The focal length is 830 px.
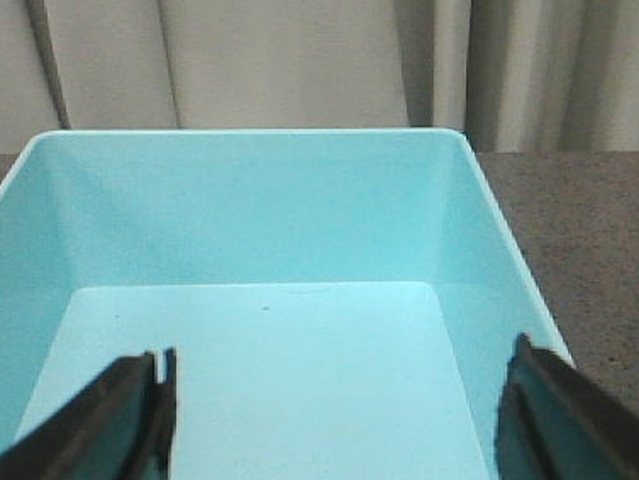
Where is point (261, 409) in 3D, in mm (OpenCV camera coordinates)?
(-29, 85, 424)

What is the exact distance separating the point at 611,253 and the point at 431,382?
0.643ft

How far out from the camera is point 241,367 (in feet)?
1.482

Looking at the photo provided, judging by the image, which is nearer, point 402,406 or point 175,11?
point 402,406

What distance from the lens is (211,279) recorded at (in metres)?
0.515

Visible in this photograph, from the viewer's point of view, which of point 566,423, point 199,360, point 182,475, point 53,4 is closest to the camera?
point 566,423

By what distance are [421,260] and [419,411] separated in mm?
117

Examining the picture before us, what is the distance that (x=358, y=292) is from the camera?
51.1cm

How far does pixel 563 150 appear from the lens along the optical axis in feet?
2.396

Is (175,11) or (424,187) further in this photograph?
(175,11)

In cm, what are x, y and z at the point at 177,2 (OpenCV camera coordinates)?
(-10.8, -18.1, 63.0)

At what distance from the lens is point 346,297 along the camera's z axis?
0.508 meters

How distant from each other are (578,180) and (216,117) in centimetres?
29.6

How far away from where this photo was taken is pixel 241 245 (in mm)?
504

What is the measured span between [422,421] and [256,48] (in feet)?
1.127

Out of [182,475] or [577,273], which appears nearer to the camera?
[182,475]

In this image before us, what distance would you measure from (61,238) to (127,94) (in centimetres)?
19.4

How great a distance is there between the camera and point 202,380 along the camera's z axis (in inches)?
17.41

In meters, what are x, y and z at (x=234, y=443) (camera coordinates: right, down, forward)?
(-0.041, 0.097, 0.403)

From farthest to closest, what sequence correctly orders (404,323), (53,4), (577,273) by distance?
1. (53,4)
2. (577,273)
3. (404,323)

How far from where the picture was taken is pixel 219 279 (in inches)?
20.30

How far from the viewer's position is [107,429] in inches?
3.71

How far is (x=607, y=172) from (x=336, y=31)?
24.8 centimetres
